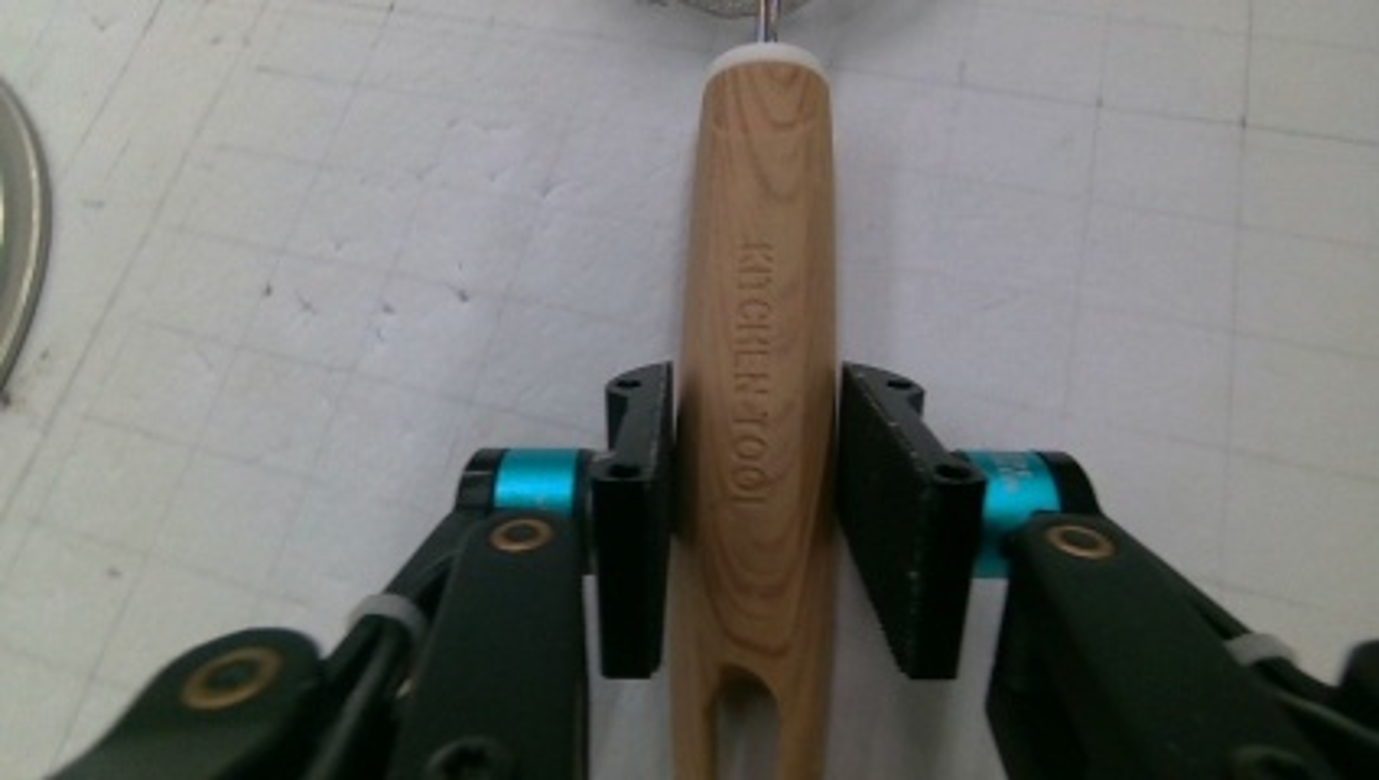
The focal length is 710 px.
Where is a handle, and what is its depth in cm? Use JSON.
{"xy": [752, 550], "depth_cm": 8.6}
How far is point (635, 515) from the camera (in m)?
0.07
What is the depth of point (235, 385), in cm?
13.0
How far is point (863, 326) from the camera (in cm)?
12.0
